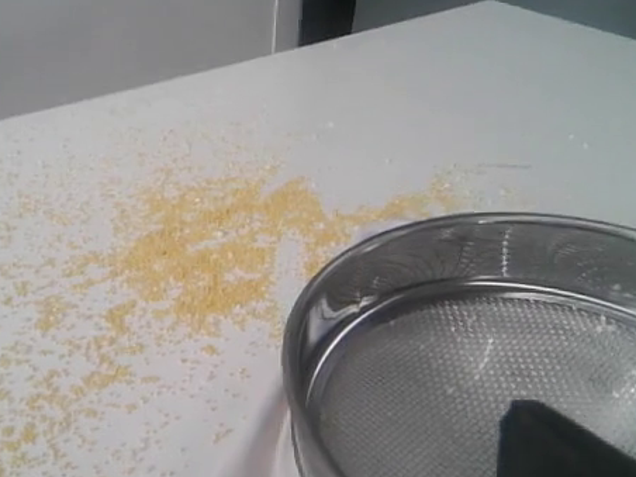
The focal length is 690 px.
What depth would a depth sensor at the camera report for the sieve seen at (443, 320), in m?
Somewhere near 0.333 metres.
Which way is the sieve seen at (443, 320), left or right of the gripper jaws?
Easy: right.
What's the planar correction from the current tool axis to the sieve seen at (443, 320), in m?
It's 0.103 metres right and 0.069 metres down.
